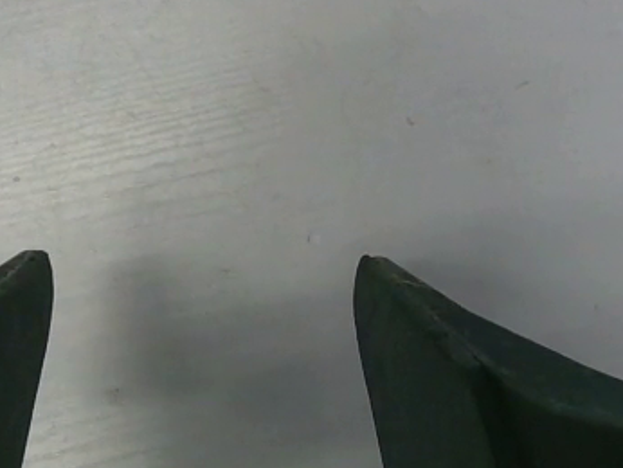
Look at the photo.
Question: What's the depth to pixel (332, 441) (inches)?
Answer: It's roughly 7.2 inches from the lens.

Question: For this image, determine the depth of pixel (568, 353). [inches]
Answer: 7.2 inches, roughly.

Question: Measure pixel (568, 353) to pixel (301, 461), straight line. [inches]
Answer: I get 2.8 inches.

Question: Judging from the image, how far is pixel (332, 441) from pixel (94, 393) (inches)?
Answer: It's about 2.4 inches.

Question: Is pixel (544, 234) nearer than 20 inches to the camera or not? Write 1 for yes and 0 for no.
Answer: 1

